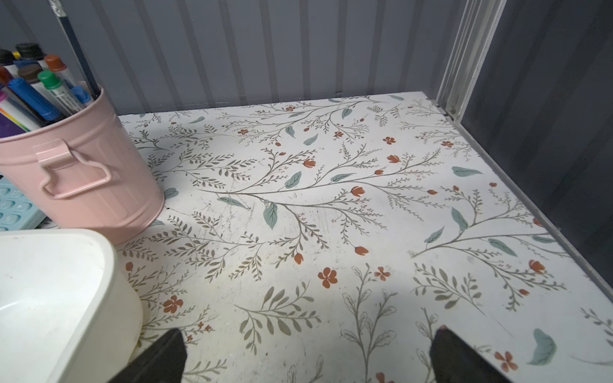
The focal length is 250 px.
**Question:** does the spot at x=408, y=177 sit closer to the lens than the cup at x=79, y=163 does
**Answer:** No

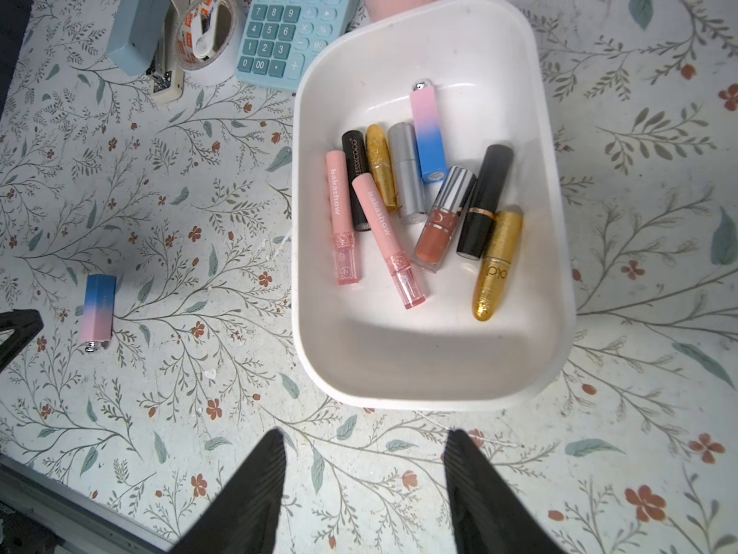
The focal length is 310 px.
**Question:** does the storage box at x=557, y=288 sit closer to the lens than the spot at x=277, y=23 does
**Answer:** Yes

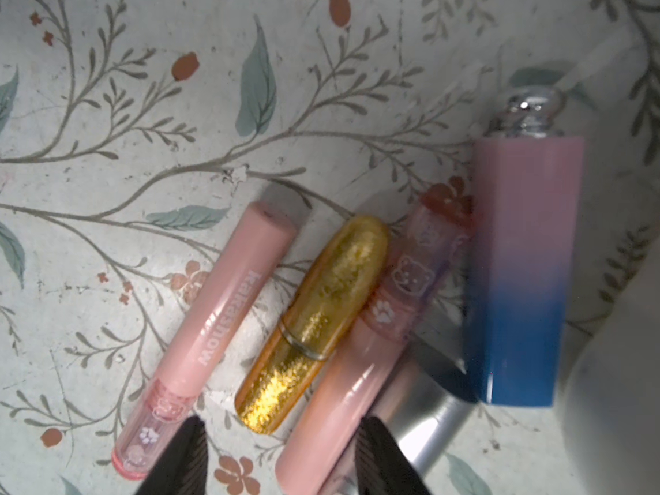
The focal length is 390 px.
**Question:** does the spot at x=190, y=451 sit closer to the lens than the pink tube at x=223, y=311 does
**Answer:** Yes

